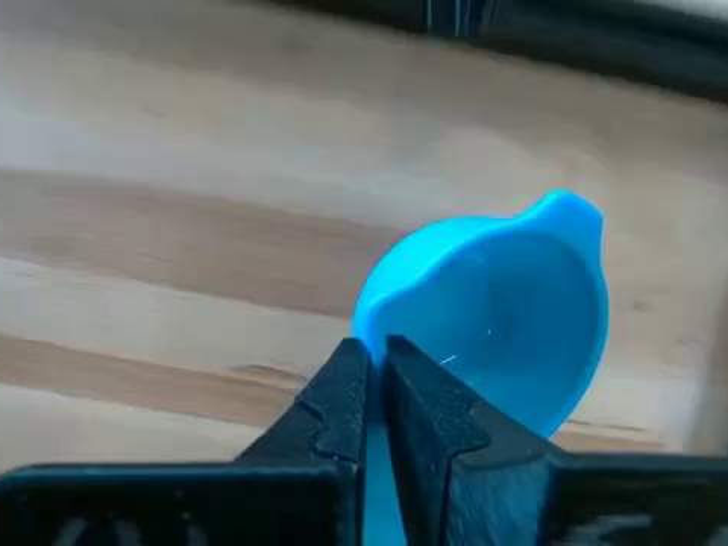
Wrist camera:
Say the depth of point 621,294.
Around 18.4 centimetres.
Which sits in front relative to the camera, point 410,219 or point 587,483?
Point 587,483.
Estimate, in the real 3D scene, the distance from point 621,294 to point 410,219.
Around 8.2 centimetres.
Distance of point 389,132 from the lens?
Around 16.7 centimetres.
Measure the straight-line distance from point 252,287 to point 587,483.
Around 14.2 centimetres.
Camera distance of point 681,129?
Around 18.0 centimetres.
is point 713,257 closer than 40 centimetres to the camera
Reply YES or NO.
YES.
